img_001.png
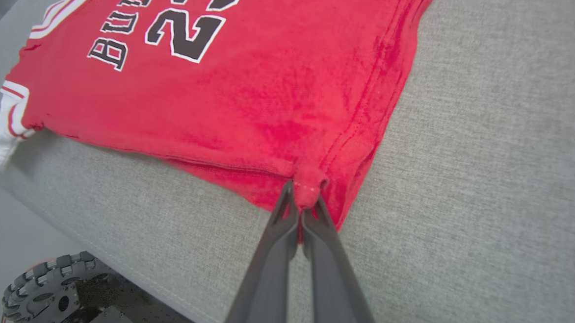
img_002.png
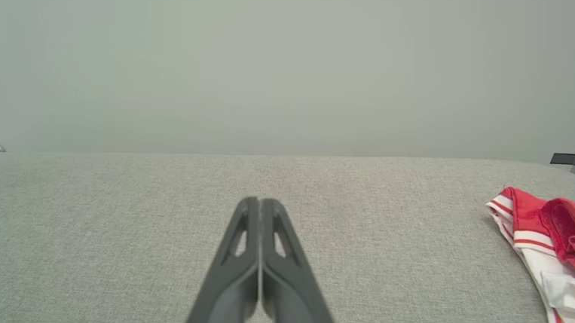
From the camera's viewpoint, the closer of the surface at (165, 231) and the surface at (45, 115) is the surface at (165, 231).
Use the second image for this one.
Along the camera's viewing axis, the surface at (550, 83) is 60.1 centimetres out.
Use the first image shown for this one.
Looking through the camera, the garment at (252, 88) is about 16.5 centimetres away.
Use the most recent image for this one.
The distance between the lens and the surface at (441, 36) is 58.6 centimetres.
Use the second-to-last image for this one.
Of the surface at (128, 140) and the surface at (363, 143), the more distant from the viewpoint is the surface at (128, 140).
